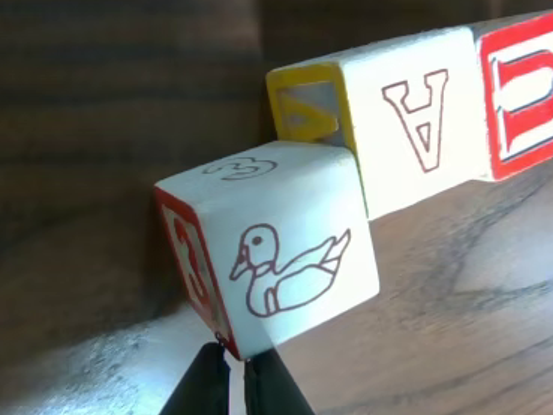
What distance separates the spot at pixel (45,170) from the camera (inches)?
Answer: 3.5
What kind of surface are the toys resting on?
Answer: They are on a brown surface with a wood grain.
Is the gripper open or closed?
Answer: Nearly closed, with a small gap
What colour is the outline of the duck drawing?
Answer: Reddish brown
I want to know how far the spot at pixel (72,291) is from the camera. Give it in inches.
Answer: 3.8
Can you tell how far the block at (414,123) is from the camera (inches)?
Answer: 3.5
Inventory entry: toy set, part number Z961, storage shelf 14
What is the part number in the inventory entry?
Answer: Z961
